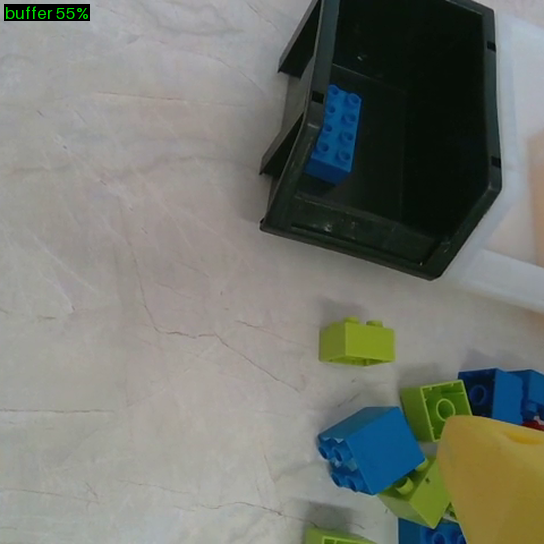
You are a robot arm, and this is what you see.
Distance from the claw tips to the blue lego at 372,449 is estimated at 17.4 centimeters.
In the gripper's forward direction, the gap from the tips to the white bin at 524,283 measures 18.2 centimeters.
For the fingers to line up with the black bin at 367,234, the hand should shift 9.2 centimeters right.
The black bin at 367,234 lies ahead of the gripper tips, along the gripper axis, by 17.9 centimeters.
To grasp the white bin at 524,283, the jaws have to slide right.
